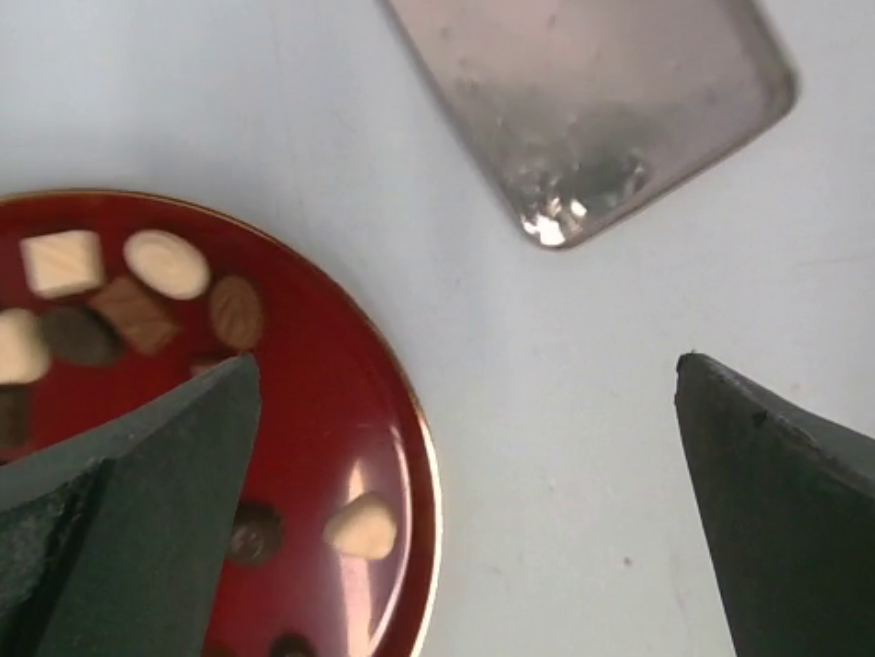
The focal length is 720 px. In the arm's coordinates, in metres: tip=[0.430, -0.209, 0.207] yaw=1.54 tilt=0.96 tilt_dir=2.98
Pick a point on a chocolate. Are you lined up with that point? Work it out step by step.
Chocolate: pixel (125, 306)
Going straight down, the gripper lands at: (396, 350)
Error right in the image ≈ -0.117 m
Error up in the image ≈ 0.019 m
Image right, in the arm's axes = (cos(yaw), sin(yaw)) = (cos(1.54), sin(1.54)) = (0.031, 1.000)
Image up, in the arm's axes = (-sin(yaw), cos(yaw)) = (-1.000, 0.031)
Move = error right × image right + error up × image up = -0.117 × (0.031, 1.000) + 0.019 × (-1.000, 0.031) = (-0.023, -0.116) m
Target = tip + move = (0.430, -0.209) + (-0.023, -0.116) = (0.407, -0.325) m
Length of the move = √((-0.023)² + (-0.116)²) = 0.118 m
Lined up (within 0.02 m)? 0.118 ≥ 0.02, so no
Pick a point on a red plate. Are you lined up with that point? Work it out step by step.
Red plate: pixel (342, 435)
Going straight down, the gripper lands at: (396, 350)
Error right in the image ≈ -0.024 m
Error up in the image ≈ -0.041 m
Image right, in the arm's axes = (cos(yaw), sin(yaw)) = (cos(1.54), sin(1.54)) = (0.031, 1.000)
Image up, in the arm's axes = (-sin(yaw), cos(yaw)) = (-1.000, 0.031)
Move = error right × image right + error up × image up = -0.024 × (0.031, 1.000) + (-0.041) × (-1.000, 0.031) = (0.040, -0.025) m
Target = tip + move = (0.430, -0.209) + (0.040, -0.025) = (0.470, -0.234) m
Length of the move = √(0.040² + (-0.025)²) = 0.047 m
Lined up (within 0.02 m)? 0.047 ≥ 0.02, so no
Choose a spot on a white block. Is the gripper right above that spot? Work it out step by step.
White block: pixel (65, 265)
Going straight down, the gripper lands at: (396, 350)
Error right in the image ≈ -0.142 m
Error up in the image ≈ 0.037 m
Image right, in the arm's axes = (cos(yaw), sin(yaw)) = (cos(1.54), sin(1.54)) = (0.031, 1.000)
Image up, in the arm's axes = (-sin(yaw), cos(yaw)) = (-1.000, 0.031)
Move = error right × image right + error up × image up = -0.142 × (0.031, 1.000) + 0.037 × (-1.000, 0.031) = (-0.041, -0.141) m
Target = tip + move = (0.430, -0.209) + (-0.041, -0.141) = (0.389, -0.350) m
Length of the move = √((-0.041)² + (-0.141)²) = 0.147 m
Lined up (within 0.02 m)? 0.147 ≥ 0.02, so no
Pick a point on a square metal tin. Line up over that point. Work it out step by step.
Square metal tin: pixel (587, 32)
Going straight down, the gripper lands at: (396, 350)
Error right in the image ≈ 0.101 m
Error up in the image ≈ 0.164 m
Image right, in the arm's axes = (cos(yaw), sin(yaw)) = (cos(1.54), sin(1.54)) = (0.031, 1.000)
Image up, in the arm's axes = (-sin(yaw), cos(yaw)) = (-1.000, 0.031)
Move = error right × image right + error up × image up = 0.101 × (0.031, 1.000) + 0.164 × (-1.000, 0.031) = (-0.161, 0.106) m
Target = tip + move = (0.430, -0.209) + (-0.161, 0.106) = (0.269, -0.103) m
Length of the move = √((-0.161)² + 0.106²) = 0.193 m
Lined up already (within 0.02 m)? 0.193 ≥ 0.02, so no
